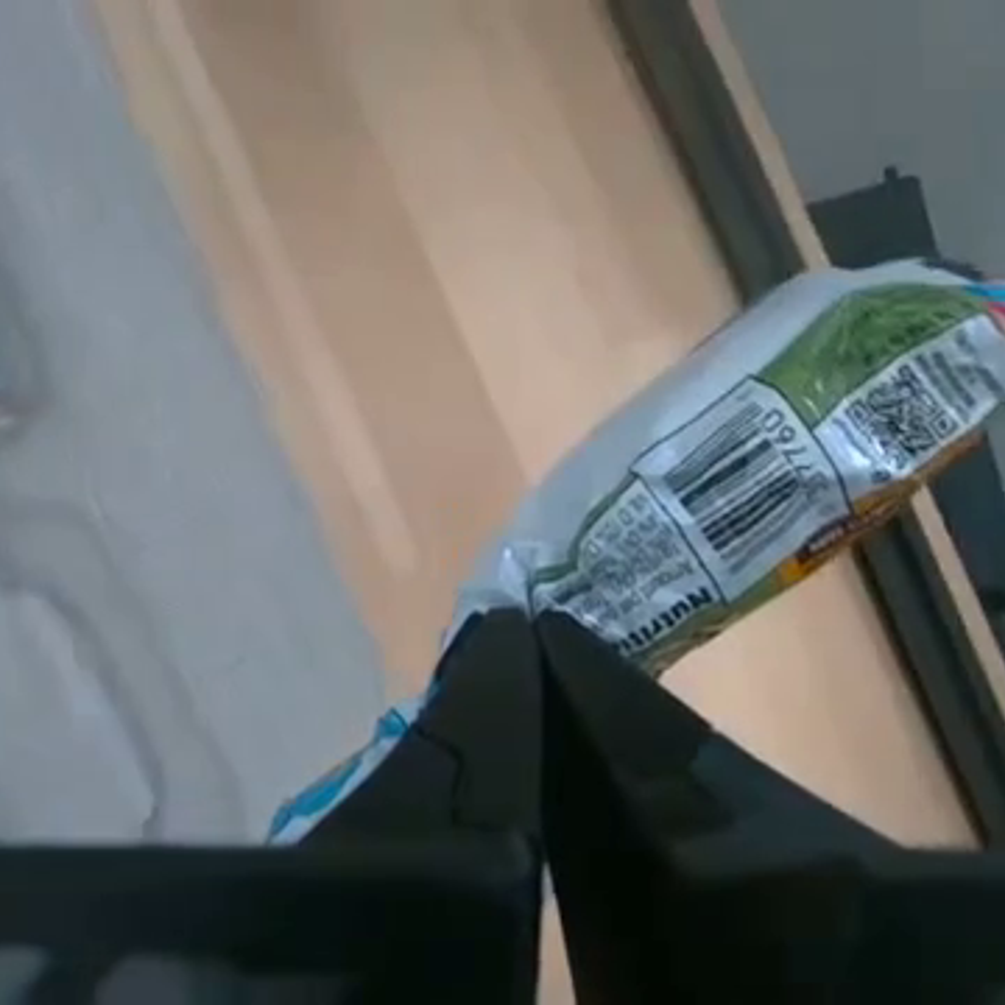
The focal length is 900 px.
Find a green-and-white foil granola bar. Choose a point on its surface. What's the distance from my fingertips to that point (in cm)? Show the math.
Where the fingertips would meet: pixel (517, 652), depth ≈ 10.9 cm
Green-and-white foil granola bar: pixel (766, 462), depth ≈ 10.6 cm
Forward = object depth - fingertip depth = 10.6 - 10.9 = -0.3 cm
Right of the fingertips ≈ 2.9 cm
Down from the fingertips ≈ -2.3 cm
Total distance = sqrt(forward^2 + right^2 + down^2) = sqrt((-0.3)^2 + 2.9^2 + (-2.3)^2) = 3.7 cm
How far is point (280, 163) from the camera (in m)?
0.327
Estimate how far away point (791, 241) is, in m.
0.310
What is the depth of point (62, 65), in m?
0.325
